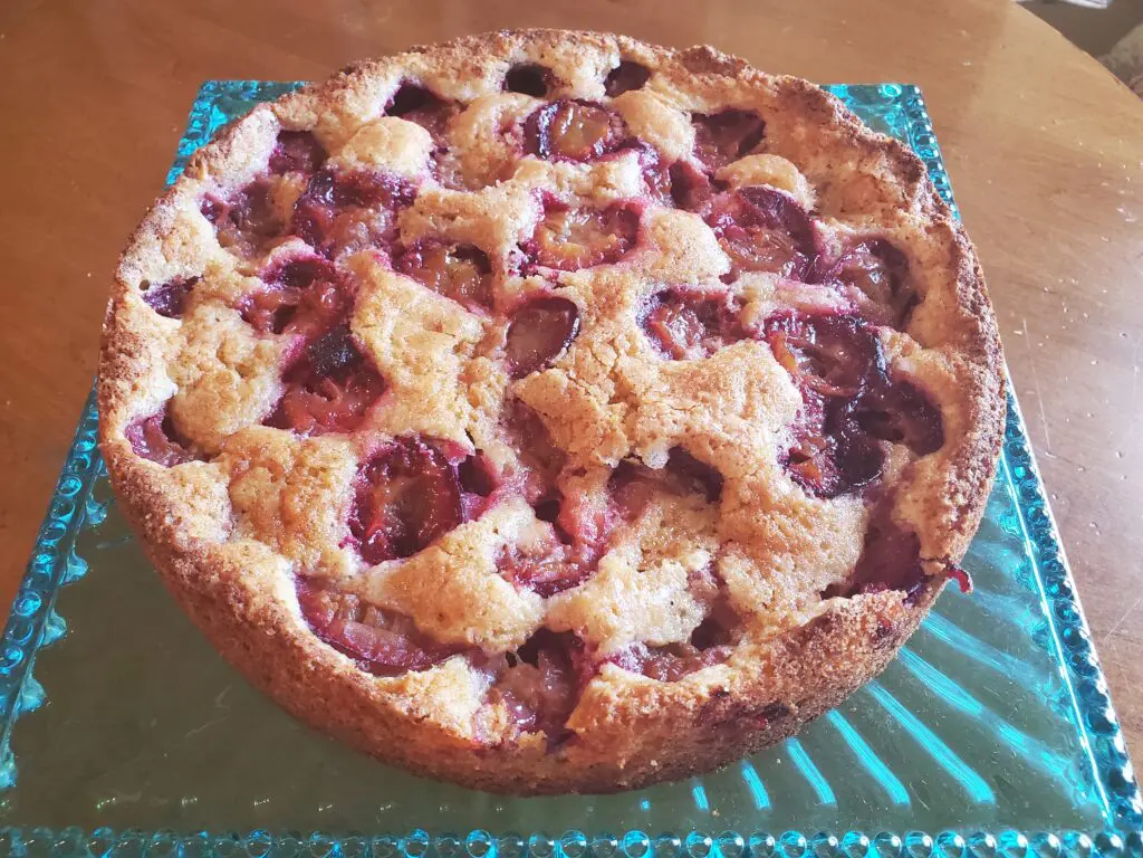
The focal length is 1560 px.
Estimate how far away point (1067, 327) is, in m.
0.515
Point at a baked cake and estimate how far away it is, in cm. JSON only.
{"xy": [551, 409], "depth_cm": 40.6}
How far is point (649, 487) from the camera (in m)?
0.400
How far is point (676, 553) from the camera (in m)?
0.389
